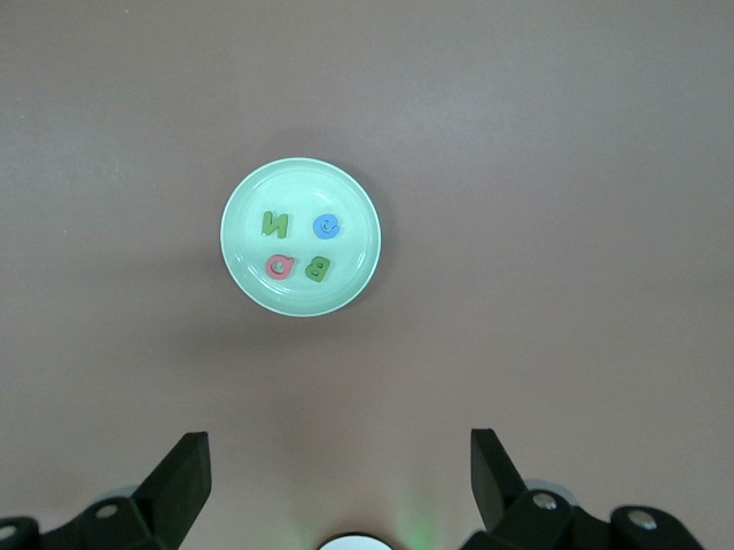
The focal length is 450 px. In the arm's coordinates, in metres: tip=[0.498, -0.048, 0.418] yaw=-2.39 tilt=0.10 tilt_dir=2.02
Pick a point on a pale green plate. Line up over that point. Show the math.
Pale green plate: pixel (301, 180)
Where the gripper would land: (367, 256)
Gap right in the image ≈ -0.081 m
Gap up in the image ≈ 0.096 m
Image right, in the arm's axes = (cos(yaw), sin(yaw)) = (cos(-2.39), sin(-2.39)) = (-0.731, -0.683)
Image up, in the arm's axes = (-sin(yaw), cos(yaw)) = (0.683, -0.731)
Move = gap right × image right + gap up × image up = -0.081 × (-0.731, -0.683) + 0.096 × (0.683, -0.731) = (0.125, -0.015) m
New position = tip + move = (0.498, -0.048) + (0.125, -0.015) = (0.623, -0.063) m
Distance to move = √(0.125² + (-0.015)²) = 0.126 m
Lined up already (within 0.02 m)? 0.126 ≥ 0.02, so no
